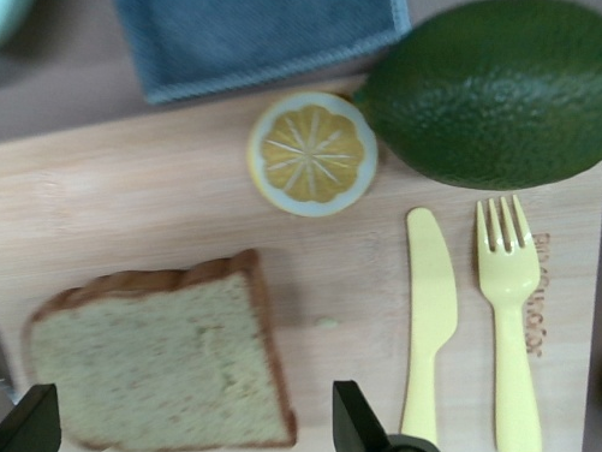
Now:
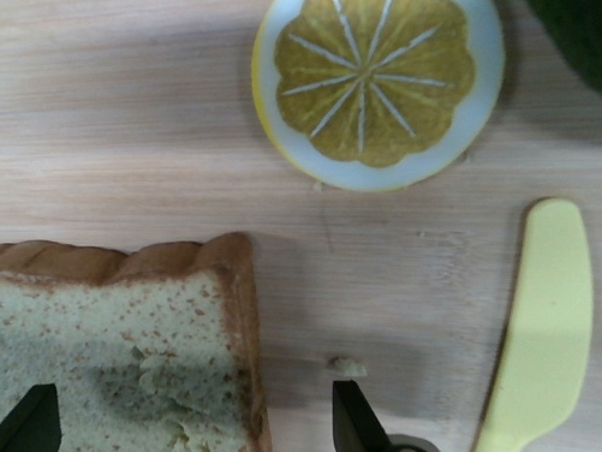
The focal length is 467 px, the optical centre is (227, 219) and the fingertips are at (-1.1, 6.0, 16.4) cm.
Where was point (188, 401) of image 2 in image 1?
[232, 356]
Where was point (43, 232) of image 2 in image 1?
[128, 265]
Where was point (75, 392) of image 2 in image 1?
[159, 363]
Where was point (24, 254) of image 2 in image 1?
[120, 279]
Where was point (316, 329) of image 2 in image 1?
[304, 301]
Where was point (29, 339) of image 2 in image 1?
[128, 333]
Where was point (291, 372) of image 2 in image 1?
[292, 331]
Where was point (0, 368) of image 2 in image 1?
[109, 356]
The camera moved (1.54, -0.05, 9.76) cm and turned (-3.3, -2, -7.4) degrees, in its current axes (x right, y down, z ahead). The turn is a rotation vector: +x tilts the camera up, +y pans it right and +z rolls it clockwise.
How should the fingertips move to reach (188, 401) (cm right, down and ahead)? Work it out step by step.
Same point in image 1: (232, 356)
Lens distortion: small
With the camera's turn undone = (232, 356) rotated by (3.3, 2, 7.4) degrees = (232, 328)
Shift in y = 328 - 401 = -73 px
Pixels from centre = 328 - 219 = 109 px
Depth = (focal length × move down - pixels from centre × move ahead) / shift = (467 × (-0.05) - 109 × 9.76) / (-73) = (-23.35 - 1063.84) / (-73) = -1087.19 / (-73) = 14.9 cm
Right of the camera = (x - centre x) × depth / focal length = (188 - 227) × 14.9 / 467 = -1.2 cm
Down from the camera = (y - centre y) × depth / focal length = (401 - 219) × 14.9 / 467 = 5.8 cm
Offset = (right, down, depth) - fingertips = (-1.2, 5.8, 14.9) - (-1.1, 6.0, 16.4) = (-0.1, -0.2, -1.5) cm
If I closed now, would that point be between the fingertips? yes
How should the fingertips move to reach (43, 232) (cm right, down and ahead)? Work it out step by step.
Same point in image 1: (128, 265)
Lens distortion: small
With the camera's turn undone = (128, 265) rotated by (3.3, 2, 7.4) degrees = (142, 226)
Shift in x = 142 - 43 = 99 px
Pixels from centre = 142 - 227 = -85 px
Depth = (focal length × move right - pixels from centre × move ahead) / shift = (467 × 1.54 - (-85) × 9.76) / 99 = (719.18 - (-829.6)) / 99 = 1548.78 / 99 = 15.6 cm
Right of the camera = (x - centre x) × depth / focal length = (43 - 227) × 15.6 / 467 = -6.1 cm
Down from the camera = (y - centre y) × depth / focal length = (232 - 219) × 15.6 / 467 = 0.4 cm
Offset = (right, down, depth) - fingertips = (-6.1, 0.4, 15.6) - (-1.1, 6.0, 16.4) = (-5.0, -5.6, -0.8) cm
If I closed now, would that point be between the fingertips? no
